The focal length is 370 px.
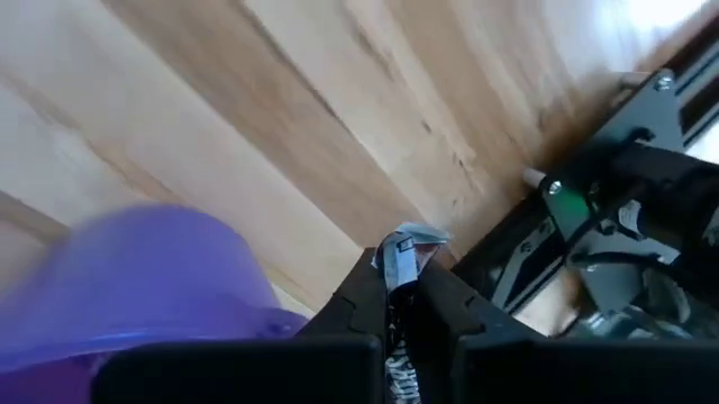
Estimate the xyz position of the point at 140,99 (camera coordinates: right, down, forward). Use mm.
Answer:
(-102, -47, 164)

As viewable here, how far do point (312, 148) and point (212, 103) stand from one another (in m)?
0.057

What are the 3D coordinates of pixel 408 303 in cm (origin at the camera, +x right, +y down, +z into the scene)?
(1.0, 2.4, 8.7)

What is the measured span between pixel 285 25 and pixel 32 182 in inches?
5.29

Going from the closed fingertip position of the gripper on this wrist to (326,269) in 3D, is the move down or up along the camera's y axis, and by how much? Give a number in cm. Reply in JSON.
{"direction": "down", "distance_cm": 2.6}

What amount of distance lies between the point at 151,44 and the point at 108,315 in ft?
0.384

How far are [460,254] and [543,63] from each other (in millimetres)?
149

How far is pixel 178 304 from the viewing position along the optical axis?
0.372ft

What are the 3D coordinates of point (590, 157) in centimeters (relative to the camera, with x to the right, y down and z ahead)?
(16.1, -3.2, 25.9)

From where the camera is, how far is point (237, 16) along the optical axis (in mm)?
166

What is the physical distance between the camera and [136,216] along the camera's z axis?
0.178 m

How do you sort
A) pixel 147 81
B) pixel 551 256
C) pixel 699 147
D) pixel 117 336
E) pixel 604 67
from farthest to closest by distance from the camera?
pixel 699 147
pixel 551 256
pixel 604 67
pixel 147 81
pixel 117 336

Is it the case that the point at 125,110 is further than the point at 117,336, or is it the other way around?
the point at 125,110

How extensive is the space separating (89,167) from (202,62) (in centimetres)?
7.2

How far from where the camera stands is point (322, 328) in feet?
0.202

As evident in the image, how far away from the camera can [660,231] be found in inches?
9.13

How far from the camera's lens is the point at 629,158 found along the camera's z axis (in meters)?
0.243

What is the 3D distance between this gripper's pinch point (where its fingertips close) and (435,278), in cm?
2.7

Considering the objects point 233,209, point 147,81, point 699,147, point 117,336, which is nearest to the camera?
point 117,336

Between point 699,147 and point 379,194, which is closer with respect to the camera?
point 379,194

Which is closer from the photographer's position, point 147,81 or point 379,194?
point 147,81

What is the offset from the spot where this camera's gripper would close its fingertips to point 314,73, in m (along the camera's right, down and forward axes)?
(-0.038, -0.086, 0.081)

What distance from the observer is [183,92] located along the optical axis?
170 mm

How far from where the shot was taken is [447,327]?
62mm

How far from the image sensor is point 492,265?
277 millimetres

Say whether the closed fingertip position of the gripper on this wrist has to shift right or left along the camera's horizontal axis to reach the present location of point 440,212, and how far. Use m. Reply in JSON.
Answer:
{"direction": "right", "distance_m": 0.044}

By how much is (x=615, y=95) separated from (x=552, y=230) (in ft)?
0.385
